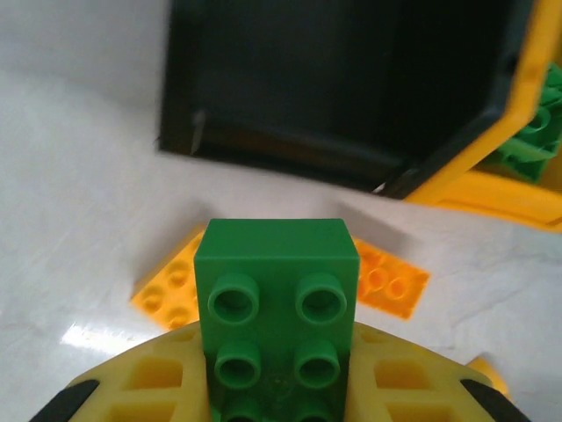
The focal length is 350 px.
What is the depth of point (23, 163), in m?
0.15
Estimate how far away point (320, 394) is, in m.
0.08
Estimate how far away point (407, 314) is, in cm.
20.1
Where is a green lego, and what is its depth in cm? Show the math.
Location: (277, 279)
Opposite edges: (200, 320), (353, 320)
Span in the image = 353 − 200 = 153 px
Real span ≈ 3.1 cm
Distance from the camera = focal length × real span / span in the image = 350 × 3.1 / 153 = 7.1 cm
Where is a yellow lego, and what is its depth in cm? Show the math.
Location: (392, 285)
Opposite edges: (368, 305), (393, 255)
Span in the image = √((393 − 368)² + (305 − 255)²) = 56 px
Real span ≈ 3.1 cm
Distance from the camera = focal length × real span / span in the image = 350 × 3.1 / 56 = 19.4 cm
